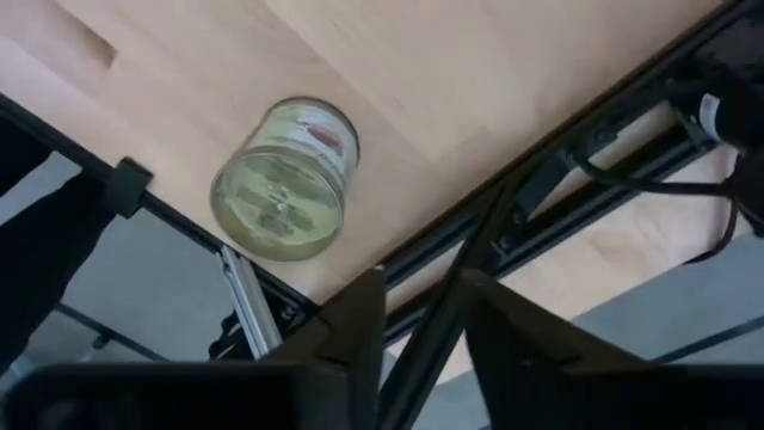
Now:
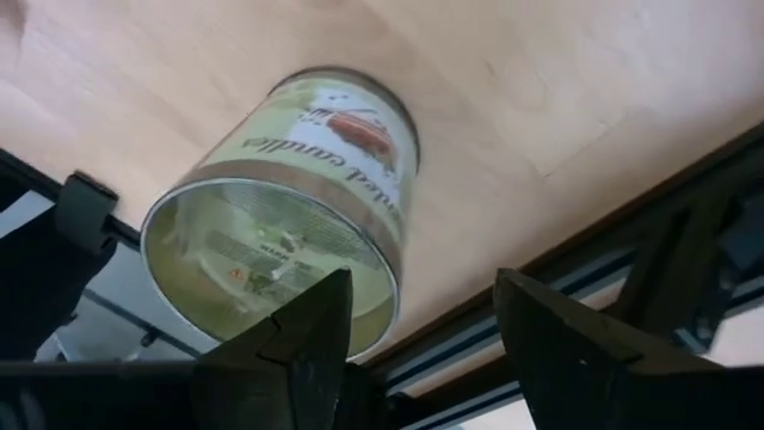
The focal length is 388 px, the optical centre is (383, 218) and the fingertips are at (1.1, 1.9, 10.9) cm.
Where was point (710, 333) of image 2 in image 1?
[508, 246]
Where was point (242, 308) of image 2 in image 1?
[253, 235]
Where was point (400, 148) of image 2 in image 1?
[345, 144]
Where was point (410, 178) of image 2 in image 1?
[351, 161]
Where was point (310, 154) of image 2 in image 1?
[300, 144]
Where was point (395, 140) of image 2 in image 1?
[342, 139]
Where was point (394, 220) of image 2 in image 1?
[341, 180]
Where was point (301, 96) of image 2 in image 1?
[292, 114]
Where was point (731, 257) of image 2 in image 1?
[520, 205]
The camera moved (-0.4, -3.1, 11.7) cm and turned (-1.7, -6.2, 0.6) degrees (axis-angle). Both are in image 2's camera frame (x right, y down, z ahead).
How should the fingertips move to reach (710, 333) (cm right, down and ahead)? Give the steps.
Same point in image 1: (508, 246)
Lens distortion: small
With the camera's turn undone = (508, 246) rotated by (1.7, 6.2, -0.6) degrees = (556, 234)
Disparity in x = 556 − 710 = -154 px
Pixels from centre = 556 − 383 = 173 px
Depth = (focal length × move right − pixels from centre × move ahead) ÷ disparity = (388 × (-0.4) − 173 × 11.7) ÷ (-154) = (-155.2 − 2024.1) ÷ (-154) = -2179.3 ÷ (-154) = 14.2 cm
Right of the camera ≈ 12.1 cm
Down from the camera ≈ 4.3 cm
From the fingertips = (right, down, depth) − fingertips = (12.1, 4.3, 14.2) − (1.1, 1.9, 10.9) = (11.0, 2.4, 3.3) cm
Between the fingers? no
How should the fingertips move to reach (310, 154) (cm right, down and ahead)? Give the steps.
Same point in image 1: (300, 144)
Lens distortion: small, but there's too little parallax to triangulate reliably
Depth by eye ≈ 10.7 cm
Right of the camera = (x − centre x) × depth ÷ focal length = (310 − 383) × 10.7 ÷ 388 = -2.0 cm
Down from the camera = (y − centre y) × depth ÷ focal length = (154 − 218) × 10.7 ÷ 388 = -1.8 cm
From the fingertips = (right, down, depth) − fingertips = (-2.0, -1.8, 10.7) − (1.1, 1.9, 10.9) = (-3.1, -3.7, -0.2) cm
Between the fingers? no
